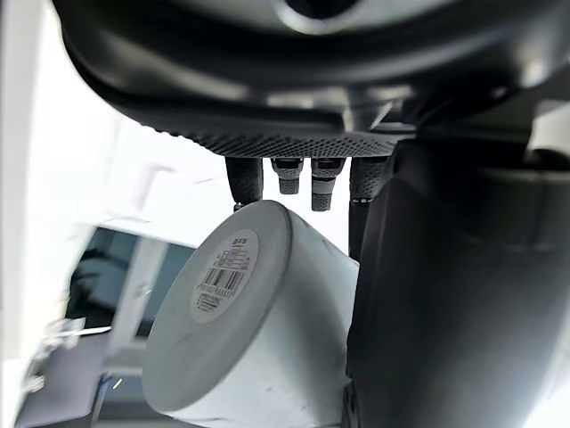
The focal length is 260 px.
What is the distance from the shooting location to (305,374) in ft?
0.234

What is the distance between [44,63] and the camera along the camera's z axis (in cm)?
32.8

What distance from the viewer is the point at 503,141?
0.045 meters

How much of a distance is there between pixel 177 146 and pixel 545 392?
1.094 metres

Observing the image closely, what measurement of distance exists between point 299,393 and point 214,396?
0.022 metres

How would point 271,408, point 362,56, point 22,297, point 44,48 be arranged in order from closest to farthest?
point 362,56 → point 271,408 → point 44,48 → point 22,297

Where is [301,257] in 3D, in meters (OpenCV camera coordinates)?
(0.001, 0.008, 0.075)

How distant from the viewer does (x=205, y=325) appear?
81 mm

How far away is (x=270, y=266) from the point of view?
75mm

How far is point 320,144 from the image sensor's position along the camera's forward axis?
69 millimetres

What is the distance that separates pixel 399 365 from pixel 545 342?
0.083 feet

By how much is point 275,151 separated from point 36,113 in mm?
464

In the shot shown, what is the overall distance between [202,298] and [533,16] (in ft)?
0.338

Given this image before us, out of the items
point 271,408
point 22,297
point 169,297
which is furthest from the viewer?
point 22,297

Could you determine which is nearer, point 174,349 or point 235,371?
point 235,371

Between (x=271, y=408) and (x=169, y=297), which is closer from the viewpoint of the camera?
(x=271, y=408)

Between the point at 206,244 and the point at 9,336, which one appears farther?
the point at 9,336

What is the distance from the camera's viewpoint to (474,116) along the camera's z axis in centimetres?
4.6

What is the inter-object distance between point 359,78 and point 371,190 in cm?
7.8

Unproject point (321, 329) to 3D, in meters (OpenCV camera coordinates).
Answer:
(0.006, 0.028, 0.074)

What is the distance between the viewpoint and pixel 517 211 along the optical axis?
4.1cm

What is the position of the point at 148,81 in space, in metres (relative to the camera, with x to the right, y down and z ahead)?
(-0.028, -0.027, 0.049)

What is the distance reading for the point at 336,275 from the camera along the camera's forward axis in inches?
3.25
